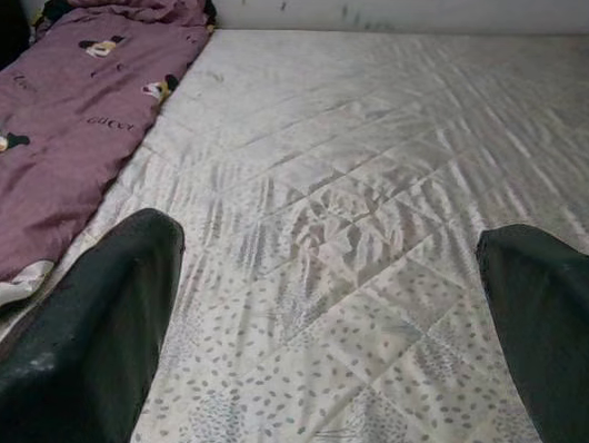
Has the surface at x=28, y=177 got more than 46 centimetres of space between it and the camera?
Yes.
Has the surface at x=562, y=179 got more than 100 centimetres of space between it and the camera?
No.
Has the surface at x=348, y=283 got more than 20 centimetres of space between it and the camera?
Yes.
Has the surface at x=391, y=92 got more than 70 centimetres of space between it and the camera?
Yes.
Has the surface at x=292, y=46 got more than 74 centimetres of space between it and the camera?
Yes.
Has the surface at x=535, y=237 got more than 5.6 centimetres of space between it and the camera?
Yes.
